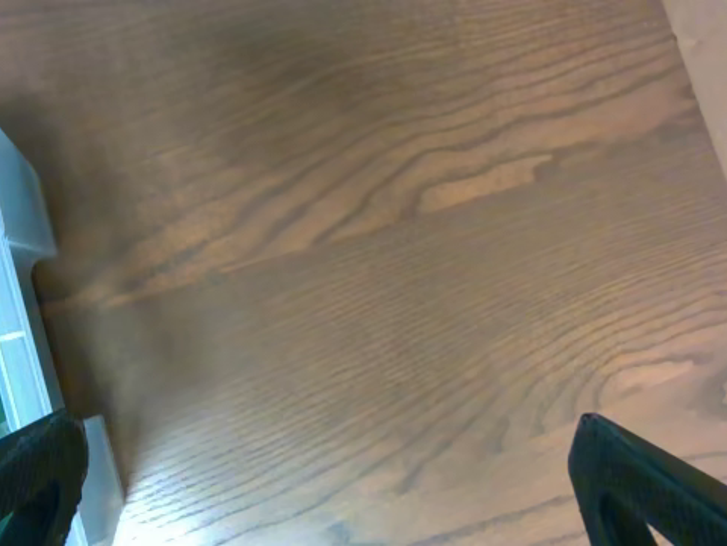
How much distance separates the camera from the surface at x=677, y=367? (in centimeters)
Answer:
41.2 cm
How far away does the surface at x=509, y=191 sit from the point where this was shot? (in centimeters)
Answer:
38.5 cm
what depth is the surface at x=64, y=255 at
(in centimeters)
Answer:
29.5 cm
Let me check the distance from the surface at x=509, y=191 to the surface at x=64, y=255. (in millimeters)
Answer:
317 mm
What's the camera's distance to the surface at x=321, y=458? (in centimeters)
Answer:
32.7 cm
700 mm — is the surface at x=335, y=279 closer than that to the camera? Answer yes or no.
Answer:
yes
